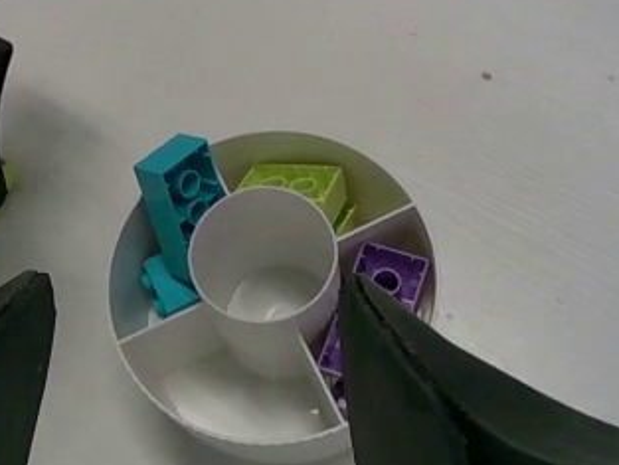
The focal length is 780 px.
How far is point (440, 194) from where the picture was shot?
1.508ft

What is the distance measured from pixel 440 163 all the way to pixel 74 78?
24.8 cm

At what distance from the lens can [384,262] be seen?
360 mm

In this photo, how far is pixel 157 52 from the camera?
0.514 metres

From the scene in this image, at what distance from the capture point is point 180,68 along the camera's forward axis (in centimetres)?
50.8

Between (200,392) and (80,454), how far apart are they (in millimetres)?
76

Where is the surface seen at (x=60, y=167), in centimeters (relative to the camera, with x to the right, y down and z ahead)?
(-16.0, -4.2, 48.2)

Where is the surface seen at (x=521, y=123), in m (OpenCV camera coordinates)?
(0.125, -0.065, 0.476)

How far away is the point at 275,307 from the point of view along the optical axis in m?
0.415

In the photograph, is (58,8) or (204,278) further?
(58,8)

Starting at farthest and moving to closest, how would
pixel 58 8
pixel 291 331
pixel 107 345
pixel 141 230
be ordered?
pixel 58 8, pixel 107 345, pixel 141 230, pixel 291 331

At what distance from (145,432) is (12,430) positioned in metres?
0.304

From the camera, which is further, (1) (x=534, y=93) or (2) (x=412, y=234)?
(1) (x=534, y=93)

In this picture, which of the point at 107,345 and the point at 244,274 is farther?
the point at 107,345

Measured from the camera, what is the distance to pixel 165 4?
53.1 cm

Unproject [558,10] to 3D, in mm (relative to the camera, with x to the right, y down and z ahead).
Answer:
(158, -142, 509)

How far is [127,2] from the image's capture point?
534 millimetres

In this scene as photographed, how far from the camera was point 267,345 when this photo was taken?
1.106ft

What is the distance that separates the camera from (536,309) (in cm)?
42.9

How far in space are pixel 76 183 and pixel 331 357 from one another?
0.221 m

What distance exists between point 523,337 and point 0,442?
0.348m

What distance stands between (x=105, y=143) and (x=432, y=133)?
0.672ft

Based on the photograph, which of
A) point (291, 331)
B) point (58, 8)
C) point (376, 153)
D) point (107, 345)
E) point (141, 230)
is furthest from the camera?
point (58, 8)
